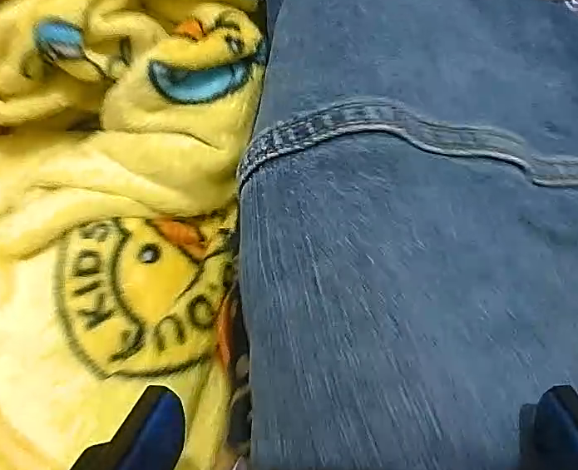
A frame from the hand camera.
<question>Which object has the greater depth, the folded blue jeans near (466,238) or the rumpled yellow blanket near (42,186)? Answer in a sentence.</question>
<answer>From the camera's viewpoint, the farther of the folded blue jeans near (466,238) and the rumpled yellow blanket near (42,186) is the rumpled yellow blanket.</answer>
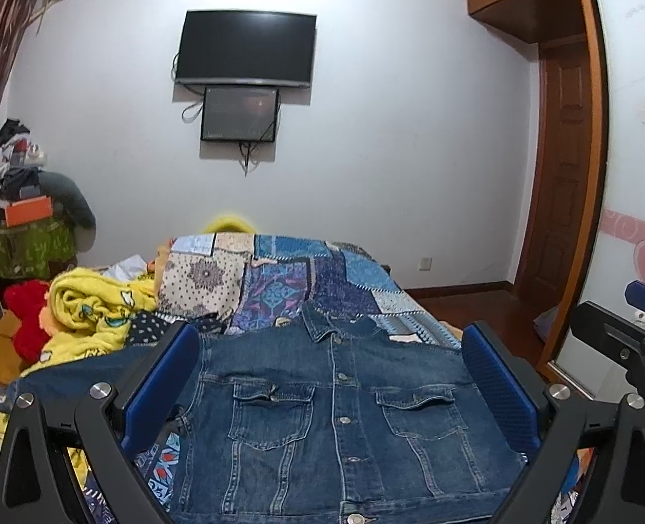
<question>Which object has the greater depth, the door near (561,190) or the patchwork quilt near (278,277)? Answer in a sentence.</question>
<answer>From the camera's viewpoint, the farther of the door near (561,190) and the patchwork quilt near (278,277) is the door.</answer>
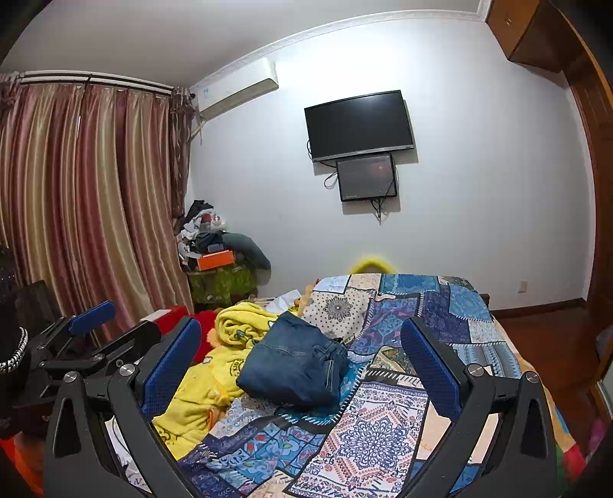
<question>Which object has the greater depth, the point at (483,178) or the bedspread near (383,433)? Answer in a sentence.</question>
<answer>From the camera's viewpoint, the farther of the point at (483,178) and the bedspread near (383,433) is the point at (483,178).</answer>
